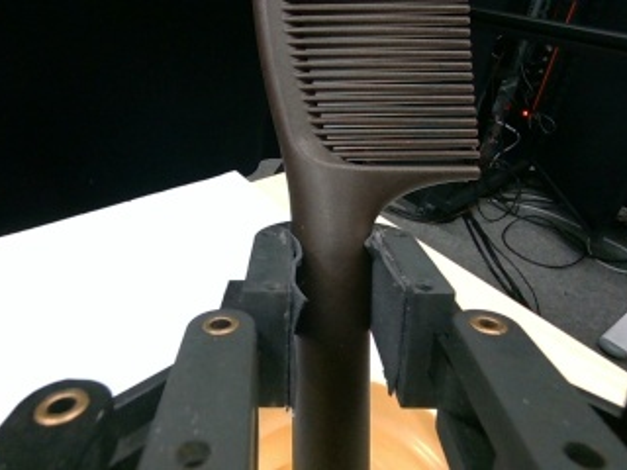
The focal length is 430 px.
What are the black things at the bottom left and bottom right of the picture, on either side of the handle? Gripper fingers
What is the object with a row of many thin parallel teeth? A comb
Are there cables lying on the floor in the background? Yes
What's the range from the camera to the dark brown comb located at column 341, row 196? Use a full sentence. By my estimate, the dark brown comb located at column 341, row 196 is 9.2 cm from the camera.
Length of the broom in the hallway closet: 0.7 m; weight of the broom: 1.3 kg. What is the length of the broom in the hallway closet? 0.7 m
